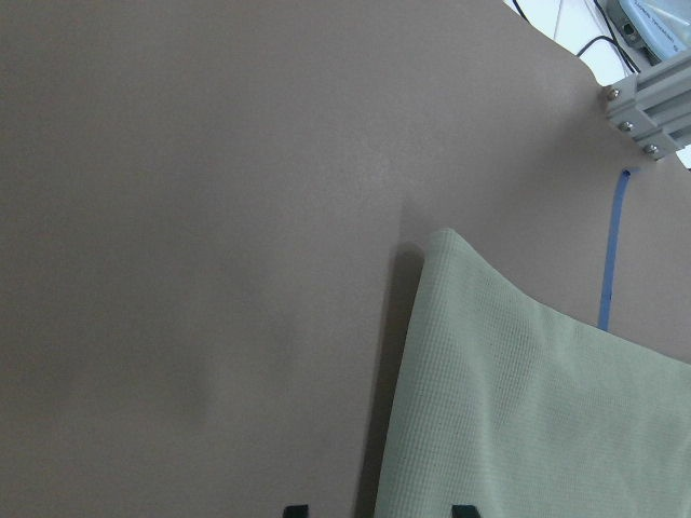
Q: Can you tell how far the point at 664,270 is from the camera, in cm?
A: 38.4 cm
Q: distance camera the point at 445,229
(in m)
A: 0.275 m
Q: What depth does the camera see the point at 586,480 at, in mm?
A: 295 mm
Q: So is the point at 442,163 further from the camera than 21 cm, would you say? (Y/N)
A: Y
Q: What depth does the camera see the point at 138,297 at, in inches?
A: 7.6 in
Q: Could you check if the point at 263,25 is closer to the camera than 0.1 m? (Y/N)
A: N
